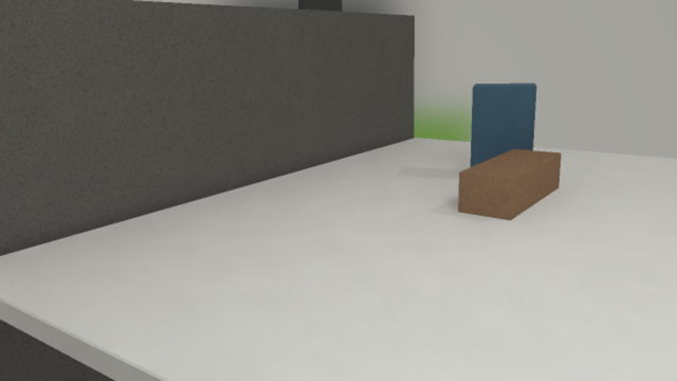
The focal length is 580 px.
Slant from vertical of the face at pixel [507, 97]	0°
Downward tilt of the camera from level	14°
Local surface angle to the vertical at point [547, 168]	0°
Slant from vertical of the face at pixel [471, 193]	0°
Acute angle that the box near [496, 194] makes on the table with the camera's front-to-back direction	37°
